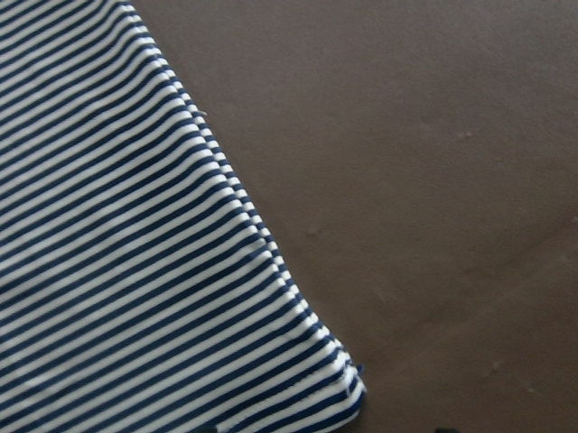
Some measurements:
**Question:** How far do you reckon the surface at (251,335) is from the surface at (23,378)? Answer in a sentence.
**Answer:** The actual distance between the surface at (251,335) and the surface at (23,378) is close to 9.7 cm.

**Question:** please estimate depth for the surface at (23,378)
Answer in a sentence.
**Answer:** The range from the camera to the surface at (23,378) is 17.3 cm.

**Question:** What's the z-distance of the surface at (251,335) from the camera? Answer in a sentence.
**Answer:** From the viewpoint of this photo, the surface at (251,335) is 16.7 cm away.

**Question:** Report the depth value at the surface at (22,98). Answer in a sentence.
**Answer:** The distance from the camera to the surface at (22,98) is 19.3 cm.

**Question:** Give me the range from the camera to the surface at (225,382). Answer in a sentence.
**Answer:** The camera depth at the surface at (225,382) is 16.5 cm.

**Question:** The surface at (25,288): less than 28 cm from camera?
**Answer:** Yes.

